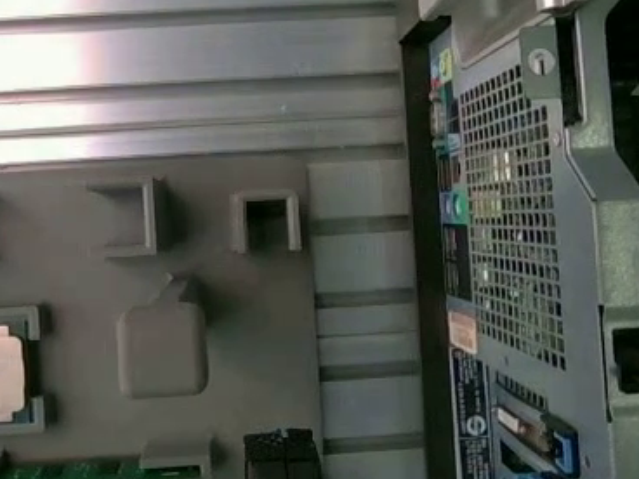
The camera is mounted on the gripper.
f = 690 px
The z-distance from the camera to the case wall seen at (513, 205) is 281 millimeters.
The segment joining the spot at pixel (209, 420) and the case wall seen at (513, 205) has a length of 195 millimeters.
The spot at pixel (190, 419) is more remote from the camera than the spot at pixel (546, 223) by 113 millimeters.
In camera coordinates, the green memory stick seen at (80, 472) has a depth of 346 millimeters.
